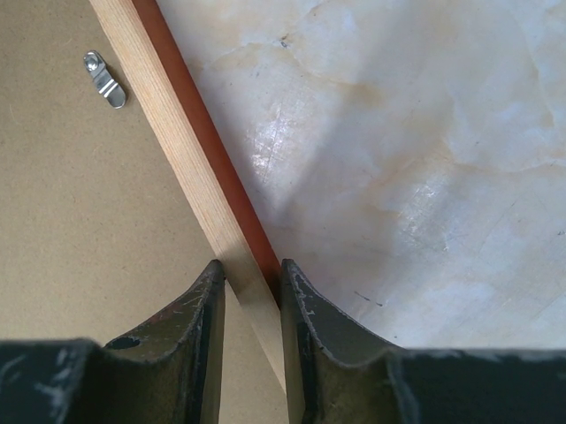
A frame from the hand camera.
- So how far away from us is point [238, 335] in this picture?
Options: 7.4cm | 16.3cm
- 16.3cm
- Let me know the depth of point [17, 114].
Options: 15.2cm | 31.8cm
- 15.2cm
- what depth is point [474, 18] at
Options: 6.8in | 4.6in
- 4.6in
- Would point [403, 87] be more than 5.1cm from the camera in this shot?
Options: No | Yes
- Yes
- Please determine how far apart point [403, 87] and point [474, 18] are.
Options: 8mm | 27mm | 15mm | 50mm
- 27mm
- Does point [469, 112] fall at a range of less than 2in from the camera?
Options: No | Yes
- No
